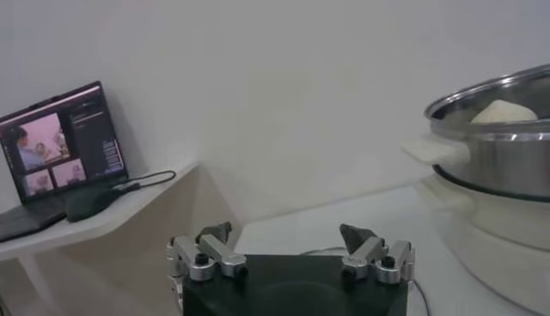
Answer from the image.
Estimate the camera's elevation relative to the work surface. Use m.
0.316m
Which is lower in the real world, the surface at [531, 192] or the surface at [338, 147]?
the surface at [338, 147]
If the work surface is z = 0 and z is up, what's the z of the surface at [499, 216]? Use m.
0.122m
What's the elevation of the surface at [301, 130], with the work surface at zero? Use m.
0.194m
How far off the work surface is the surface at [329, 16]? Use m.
0.416m
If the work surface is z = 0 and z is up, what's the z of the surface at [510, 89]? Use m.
0.209m
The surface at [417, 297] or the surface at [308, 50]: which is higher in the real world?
the surface at [308, 50]
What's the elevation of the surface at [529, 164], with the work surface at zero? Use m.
0.185m
